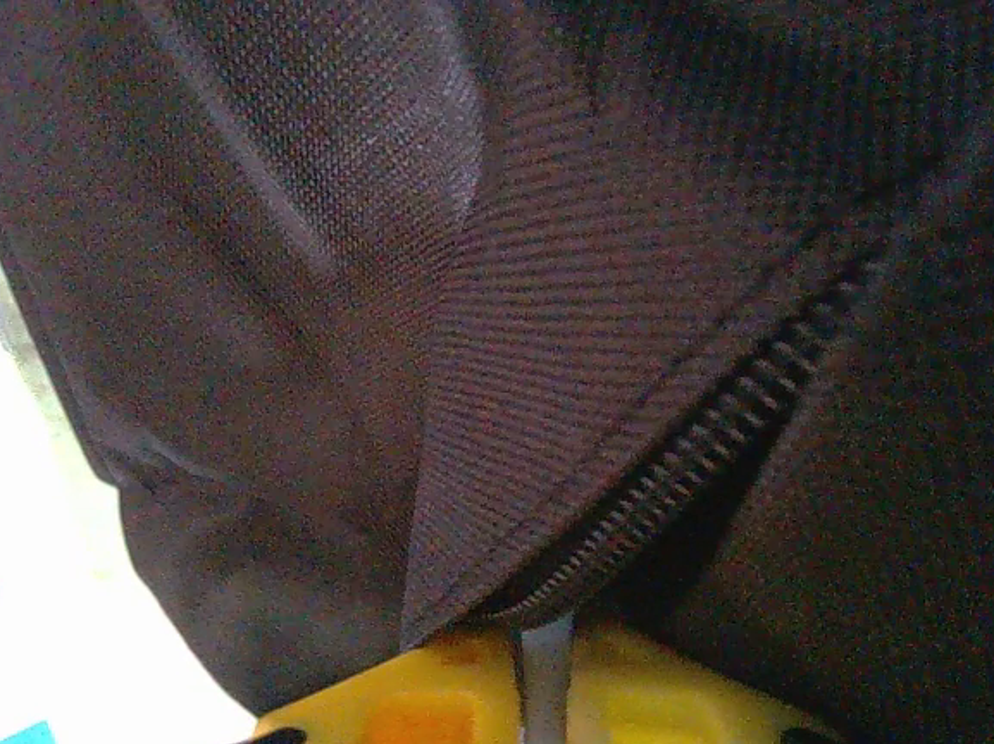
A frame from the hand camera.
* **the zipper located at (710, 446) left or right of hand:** right
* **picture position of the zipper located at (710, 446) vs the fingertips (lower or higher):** higher
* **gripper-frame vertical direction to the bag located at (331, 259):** up
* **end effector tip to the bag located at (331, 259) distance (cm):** 6.7
